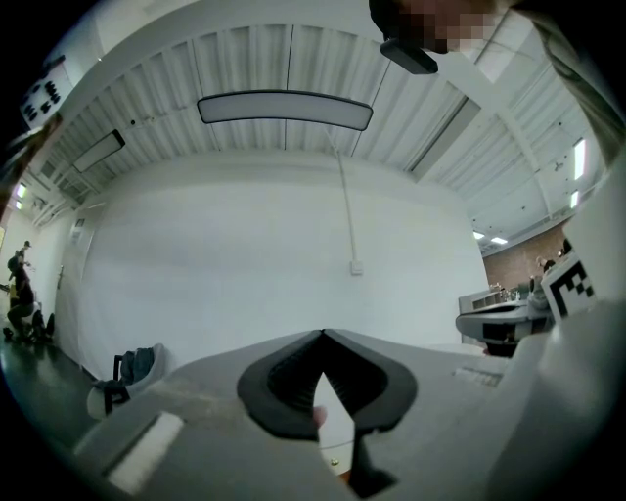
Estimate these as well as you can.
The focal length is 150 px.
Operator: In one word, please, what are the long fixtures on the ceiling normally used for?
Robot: Lighting
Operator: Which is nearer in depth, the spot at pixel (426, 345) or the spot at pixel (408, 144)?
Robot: spot at pixel (426, 345)
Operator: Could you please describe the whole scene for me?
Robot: This is a wide, fisheye-style view of an indoor space with pale walls and a ribbed ceiling. A gripper with dark, pointed fingers is at the bottom, with a shiny pointed piece between them. Part of a person is visible at the top right, and there is more activity in the background at the far left.
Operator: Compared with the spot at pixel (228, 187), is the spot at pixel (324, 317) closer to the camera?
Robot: yes
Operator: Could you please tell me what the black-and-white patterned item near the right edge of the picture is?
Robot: It is a square marker with a blocky black-and-white pattern, like a printed tracking tag.
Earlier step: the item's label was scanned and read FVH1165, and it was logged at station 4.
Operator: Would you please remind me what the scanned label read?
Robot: It read FVH1165.
